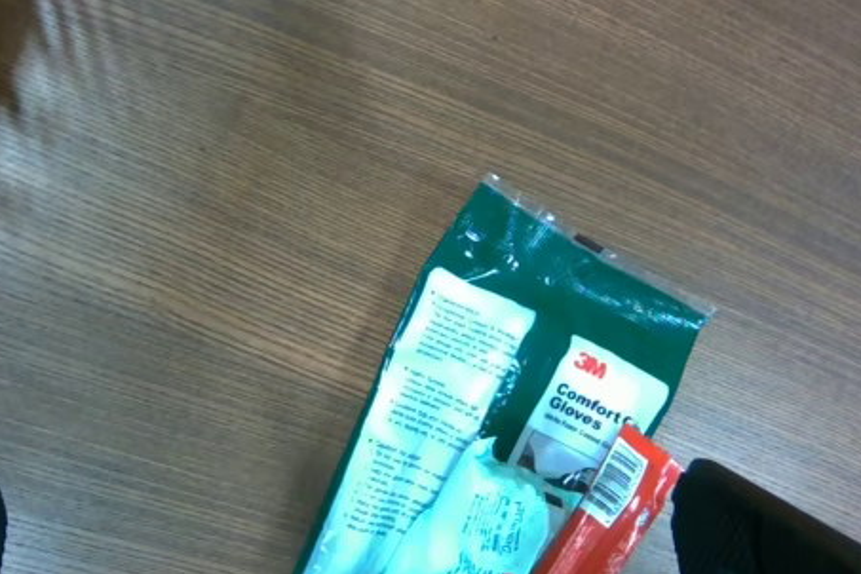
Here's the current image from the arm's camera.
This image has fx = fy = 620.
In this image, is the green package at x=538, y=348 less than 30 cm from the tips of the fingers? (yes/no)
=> Yes
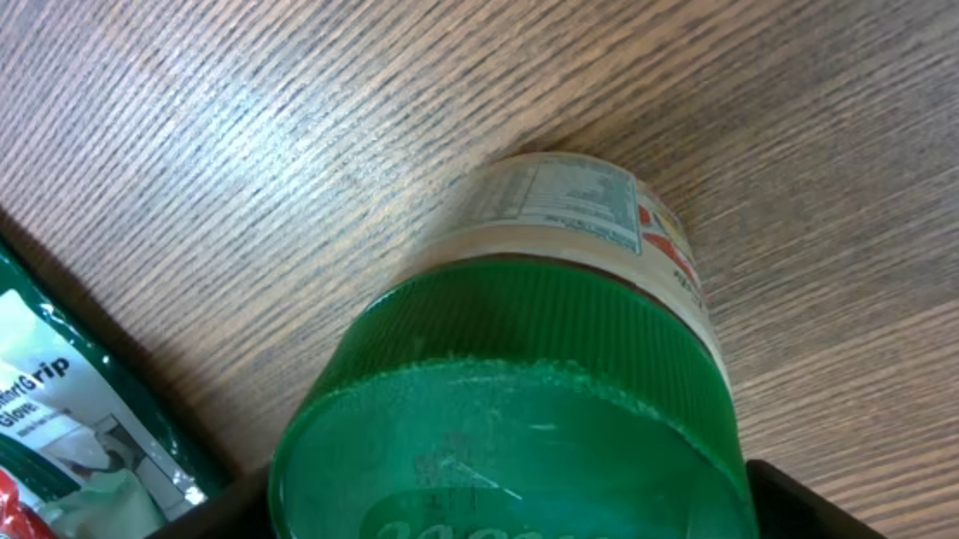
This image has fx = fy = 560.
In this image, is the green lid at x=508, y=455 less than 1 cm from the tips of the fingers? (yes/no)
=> No
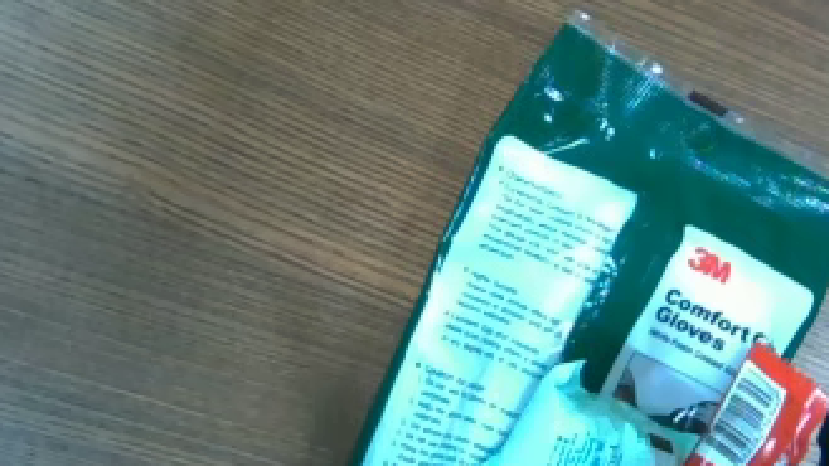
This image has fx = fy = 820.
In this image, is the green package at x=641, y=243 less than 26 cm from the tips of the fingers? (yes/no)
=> Yes
